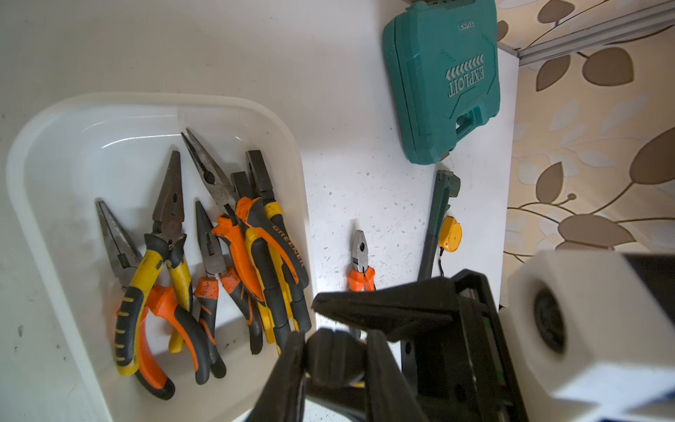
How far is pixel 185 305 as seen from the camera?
8.28 inches

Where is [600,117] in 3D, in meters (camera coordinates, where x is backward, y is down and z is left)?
(-0.577, -0.212, -0.652)

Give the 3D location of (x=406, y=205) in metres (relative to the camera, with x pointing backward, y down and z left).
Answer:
(-0.407, -0.006, -0.123)

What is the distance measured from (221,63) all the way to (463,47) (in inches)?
13.54

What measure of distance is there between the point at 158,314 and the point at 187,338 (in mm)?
30

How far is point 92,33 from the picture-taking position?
0.553 ft

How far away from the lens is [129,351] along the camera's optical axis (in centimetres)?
17.0

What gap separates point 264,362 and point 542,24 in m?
0.79

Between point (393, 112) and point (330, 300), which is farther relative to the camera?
point (393, 112)

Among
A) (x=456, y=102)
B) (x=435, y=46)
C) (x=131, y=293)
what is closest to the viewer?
(x=131, y=293)

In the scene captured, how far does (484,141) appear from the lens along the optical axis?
55.3 cm

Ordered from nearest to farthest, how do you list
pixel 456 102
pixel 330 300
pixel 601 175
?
1. pixel 330 300
2. pixel 456 102
3. pixel 601 175

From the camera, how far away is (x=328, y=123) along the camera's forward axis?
0.966ft

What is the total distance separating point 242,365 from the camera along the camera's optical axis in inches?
9.63

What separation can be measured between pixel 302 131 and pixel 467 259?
510mm

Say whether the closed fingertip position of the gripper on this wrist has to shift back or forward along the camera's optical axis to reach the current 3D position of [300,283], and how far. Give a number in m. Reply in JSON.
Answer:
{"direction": "forward", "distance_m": 0.125}

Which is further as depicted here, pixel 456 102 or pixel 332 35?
pixel 456 102

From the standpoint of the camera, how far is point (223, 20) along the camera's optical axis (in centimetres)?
21.5

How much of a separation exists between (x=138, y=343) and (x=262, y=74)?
24.6 cm

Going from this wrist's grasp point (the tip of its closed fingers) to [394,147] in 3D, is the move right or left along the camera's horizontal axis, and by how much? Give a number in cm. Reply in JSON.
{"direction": "right", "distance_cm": 9.2}

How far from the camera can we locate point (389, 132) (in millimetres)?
360

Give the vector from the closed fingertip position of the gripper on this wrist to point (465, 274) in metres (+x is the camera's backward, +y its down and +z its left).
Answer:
(-0.039, -0.016, -0.074)

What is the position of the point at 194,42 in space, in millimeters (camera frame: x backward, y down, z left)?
(-205, -136, 123)

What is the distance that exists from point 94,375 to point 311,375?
0.540 ft

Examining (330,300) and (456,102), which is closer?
(330,300)

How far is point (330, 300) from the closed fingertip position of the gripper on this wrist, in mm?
22

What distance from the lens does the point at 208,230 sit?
22.0cm
